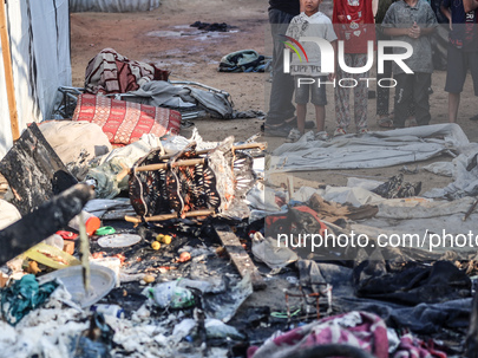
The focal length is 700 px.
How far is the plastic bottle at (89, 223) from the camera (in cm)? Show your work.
Opposite edges: (74, 217), (97, 230)
Physical size ≈ 17.6 cm
Size in the image = sqrt((97 - 74)^2 + (230 - 217)^2) = 26 px
Depth = focal length * physical size / size in the image = 700 * 17.6 / 26 = 473.8 cm
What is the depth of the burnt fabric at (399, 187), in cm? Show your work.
Opposite edges: (372, 189), (421, 186)
Physical size ≈ 36.4 cm
Size in the image = sqrt((421 - 372)^2 + (189 - 186)^2) = 49 px
Depth = focal length * physical size / size in the image = 700 * 36.4 / 49 = 520.0 cm
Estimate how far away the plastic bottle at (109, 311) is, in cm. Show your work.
Opposite edges: (91, 307), (124, 312)
Physical size ≈ 17.2 cm
Size in the image = sqrt((124 - 91)^2 + (312 - 307)^2) = 33 px
Depth = focal length * physical size / size in the image = 700 * 17.2 / 33 = 364.8 cm
